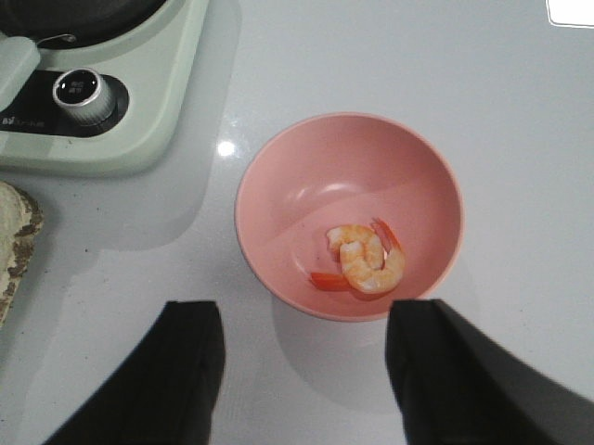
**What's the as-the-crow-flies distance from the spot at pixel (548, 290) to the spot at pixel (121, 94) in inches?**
12.3 inches

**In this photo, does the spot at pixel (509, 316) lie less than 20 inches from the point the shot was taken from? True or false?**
True

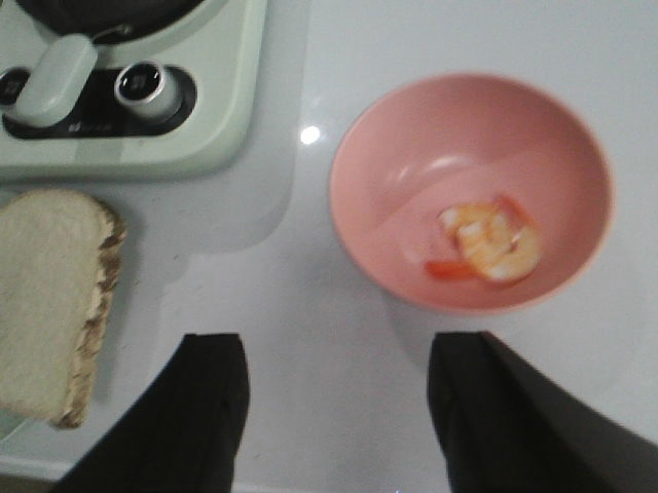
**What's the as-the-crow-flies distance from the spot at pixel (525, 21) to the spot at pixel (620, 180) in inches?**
5.0 inches

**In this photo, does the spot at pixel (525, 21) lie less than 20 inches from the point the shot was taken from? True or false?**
True

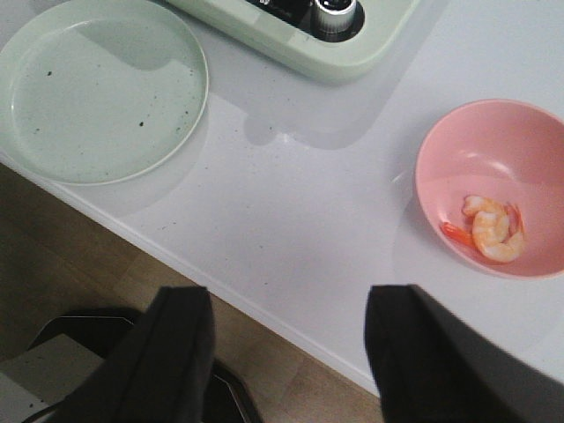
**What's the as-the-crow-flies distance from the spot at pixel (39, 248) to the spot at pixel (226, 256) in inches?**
38.6 inches

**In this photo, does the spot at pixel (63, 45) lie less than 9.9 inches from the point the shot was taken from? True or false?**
False

